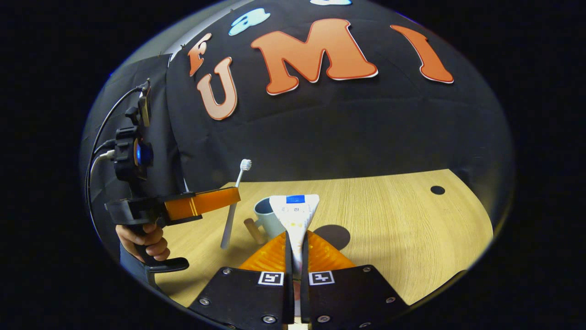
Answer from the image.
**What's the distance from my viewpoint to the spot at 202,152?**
~28.8 inches

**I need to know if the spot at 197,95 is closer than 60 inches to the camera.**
yes

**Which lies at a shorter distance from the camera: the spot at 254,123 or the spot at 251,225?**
the spot at 251,225

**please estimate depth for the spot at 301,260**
~3.6 inches

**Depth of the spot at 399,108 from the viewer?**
~12.3 inches

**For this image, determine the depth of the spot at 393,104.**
~12.4 inches

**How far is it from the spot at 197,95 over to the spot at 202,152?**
~15.2 inches

